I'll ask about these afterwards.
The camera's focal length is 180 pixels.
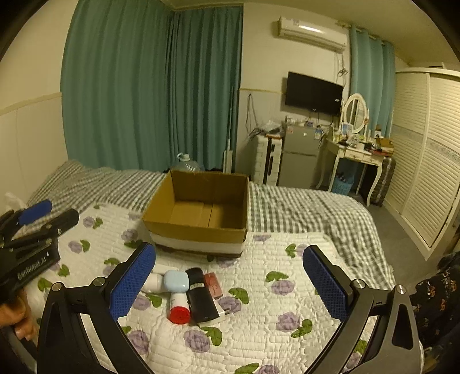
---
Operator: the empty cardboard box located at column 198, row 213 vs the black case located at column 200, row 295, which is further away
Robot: the empty cardboard box
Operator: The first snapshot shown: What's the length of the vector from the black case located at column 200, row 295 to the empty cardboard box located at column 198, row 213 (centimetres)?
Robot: ~25.6 cm
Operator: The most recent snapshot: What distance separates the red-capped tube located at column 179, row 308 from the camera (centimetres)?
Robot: ~24.2 cm
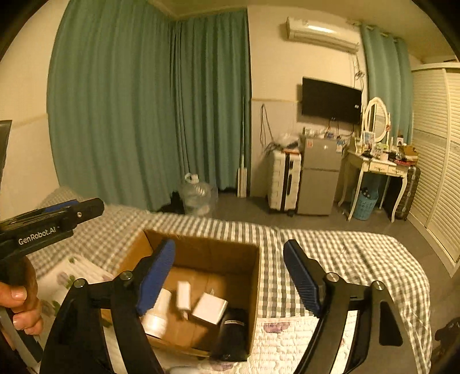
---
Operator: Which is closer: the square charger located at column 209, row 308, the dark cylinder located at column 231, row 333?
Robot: the dark cylinder
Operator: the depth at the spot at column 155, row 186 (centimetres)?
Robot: ~170.4 cm
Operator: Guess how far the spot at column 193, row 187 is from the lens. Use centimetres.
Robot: ~155.7 cm
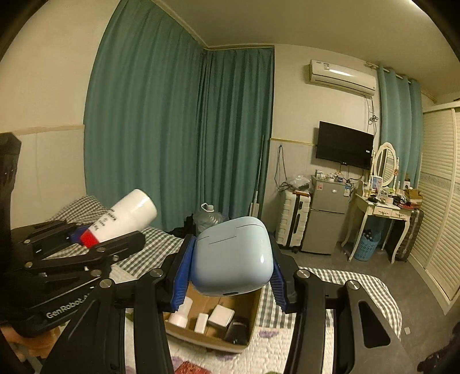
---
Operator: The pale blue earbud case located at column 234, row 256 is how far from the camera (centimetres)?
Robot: ~7.8 cm
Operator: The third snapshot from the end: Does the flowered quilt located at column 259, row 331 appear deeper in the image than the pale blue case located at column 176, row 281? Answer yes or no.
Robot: no
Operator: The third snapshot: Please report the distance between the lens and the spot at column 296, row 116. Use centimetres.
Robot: ~182.3 cm
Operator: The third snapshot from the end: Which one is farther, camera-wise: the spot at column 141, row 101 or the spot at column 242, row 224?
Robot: the spot at column 141, row 101
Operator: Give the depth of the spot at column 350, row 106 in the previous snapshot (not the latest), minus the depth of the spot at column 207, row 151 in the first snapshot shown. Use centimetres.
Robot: -86.1 cm
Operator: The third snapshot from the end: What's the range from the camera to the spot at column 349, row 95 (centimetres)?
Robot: ~161.8 cm
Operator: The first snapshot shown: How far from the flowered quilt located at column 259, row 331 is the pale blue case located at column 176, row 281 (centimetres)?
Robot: ~17.8 cm
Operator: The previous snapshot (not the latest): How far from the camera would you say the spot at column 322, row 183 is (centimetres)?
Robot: ~155.2 cm
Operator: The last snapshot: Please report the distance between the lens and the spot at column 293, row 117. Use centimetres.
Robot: ~184.0 cm
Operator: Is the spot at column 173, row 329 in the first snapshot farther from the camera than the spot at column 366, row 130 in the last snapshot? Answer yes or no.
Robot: no
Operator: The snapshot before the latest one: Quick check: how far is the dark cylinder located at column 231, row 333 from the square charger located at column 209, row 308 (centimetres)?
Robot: ~8.2 cm
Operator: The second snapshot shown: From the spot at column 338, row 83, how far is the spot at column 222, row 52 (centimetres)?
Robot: ~134.0 cm
